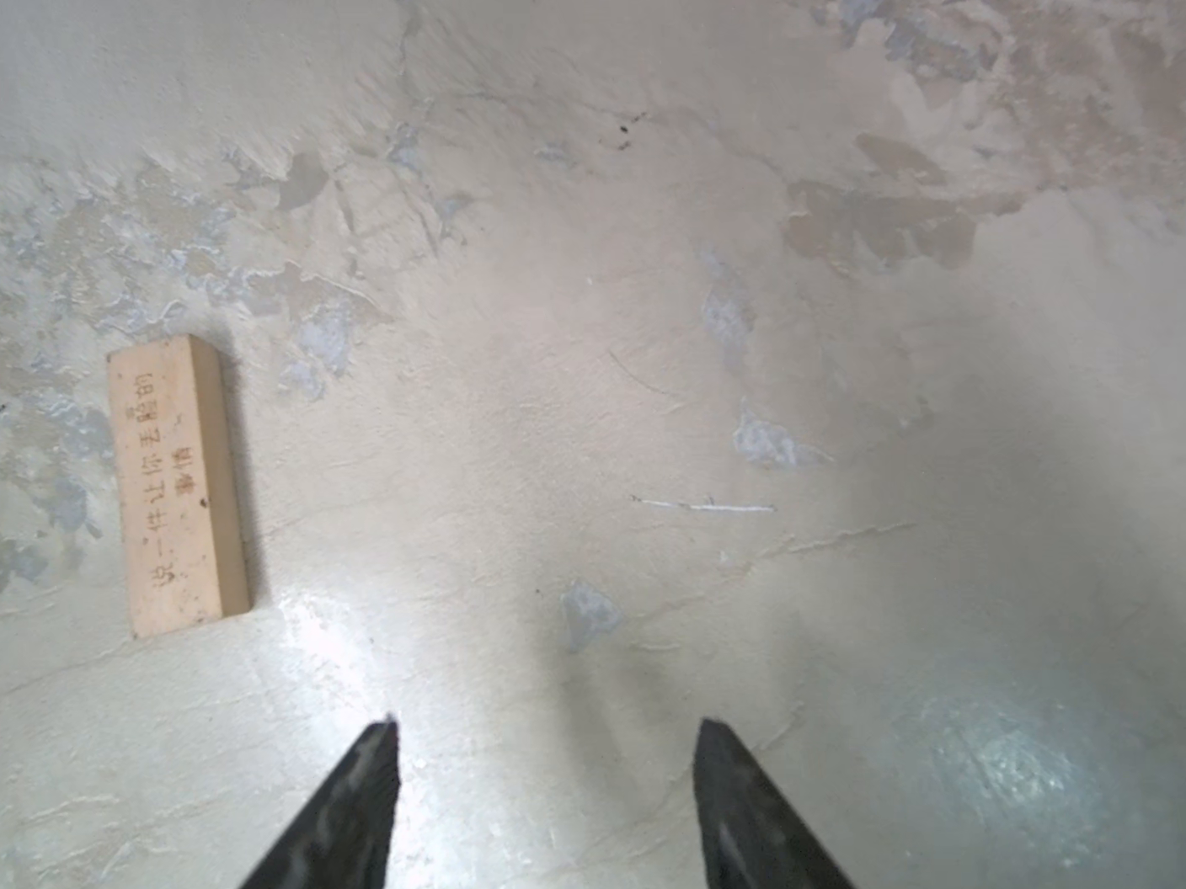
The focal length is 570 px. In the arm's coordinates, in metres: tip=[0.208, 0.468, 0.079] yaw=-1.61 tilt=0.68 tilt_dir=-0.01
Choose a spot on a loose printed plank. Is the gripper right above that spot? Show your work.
Loose printed plank: at (177, 484)
Spot straight below the gripper: (545, 688)
Error right in the picture ~ -0.099 m
Error up in the picture ~ 0.051 m
Picture right, in the arm's axes = (cos(yaw), sin(yaw)) = (cos(-1.61), sin(-1.61)) = (-0.039, -0.999)
Picture up, in the arm's axes = (-sin(yaw), cos(yaw)) = (0.999, -0.039)
Move = error right * picture right + error up * picture up = -0.099 * (-0.039, -0.999) + 0.051 * (0.999, -0.039) = (0.055, 0.097) m
Goal = tip + move = (0.208, 0.468) + (0.055, 0.097) = (0.263, 0.565) m
Distance to move = sqrt(0.055**2 + 0.097**2) = 0.112 m
Lined up (within 0.02 m)? 0.112 >= 0.02, so no
